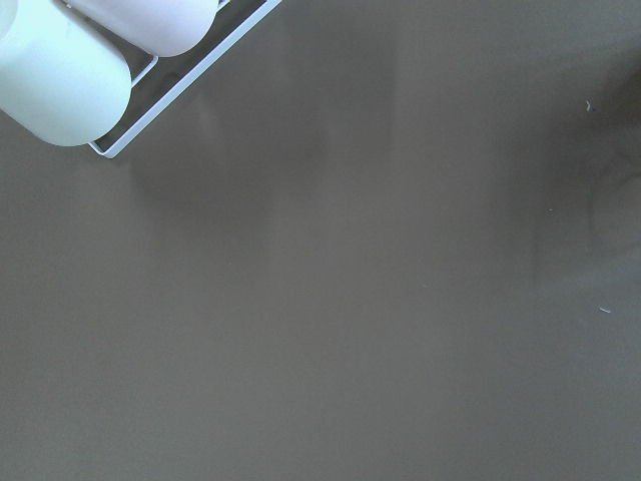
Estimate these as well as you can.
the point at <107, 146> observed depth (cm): 37
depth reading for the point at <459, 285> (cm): 37
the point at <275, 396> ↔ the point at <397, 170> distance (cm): 20
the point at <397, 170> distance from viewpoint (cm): 37
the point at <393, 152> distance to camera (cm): 37
